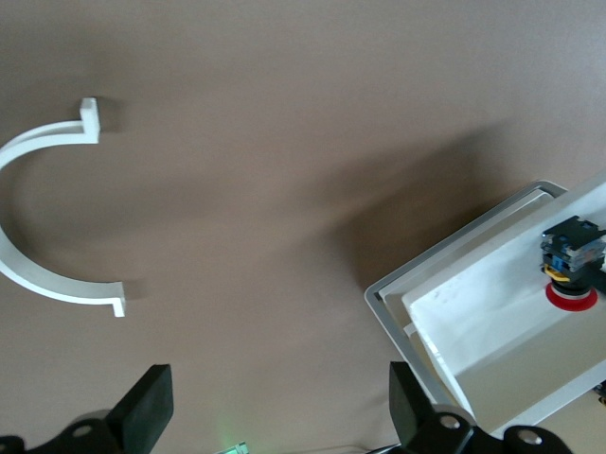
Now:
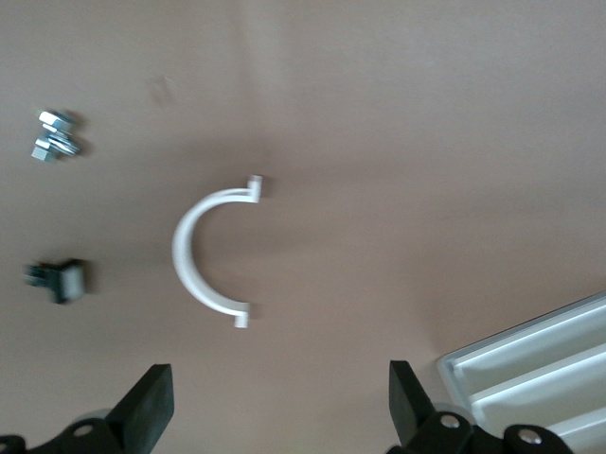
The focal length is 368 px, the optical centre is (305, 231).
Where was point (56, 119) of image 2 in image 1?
out of view
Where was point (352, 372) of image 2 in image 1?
[273, 327]
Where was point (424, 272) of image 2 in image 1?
[343, 203]
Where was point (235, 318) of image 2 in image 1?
[109, 306]
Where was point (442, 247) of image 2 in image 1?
[362, 170]
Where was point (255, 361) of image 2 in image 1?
[151, 346]
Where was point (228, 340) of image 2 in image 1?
[107, 331]
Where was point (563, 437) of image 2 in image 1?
[501, 354]
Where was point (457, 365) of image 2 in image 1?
[384, 295]
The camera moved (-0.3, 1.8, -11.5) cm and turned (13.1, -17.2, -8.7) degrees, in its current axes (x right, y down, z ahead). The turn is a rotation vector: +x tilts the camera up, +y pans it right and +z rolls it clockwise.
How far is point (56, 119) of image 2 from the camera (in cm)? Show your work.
Match in image 1: out of view, so can't triangulate
Depth ≈ 39.9 cm
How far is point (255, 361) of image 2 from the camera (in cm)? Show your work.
Match in image 1: (151, 346)
Lens distortion: small
Corrected for the turn = (151, 346) rotated by (-13.1, 17.2, 8.7) degrees = (240, 415)
Parallax in y = 415 - 361 = 54 px
Pixels from centre = 415 - 231 = 184 px
Depth = (focal length × move down - pixels from centre × move ahead) / parallax = (368 × 1.8 - 184 × (-11.5)) / 54 = (662.4 - (-2116)) / 54 = 2778.4 / 54 = 51.5 cm
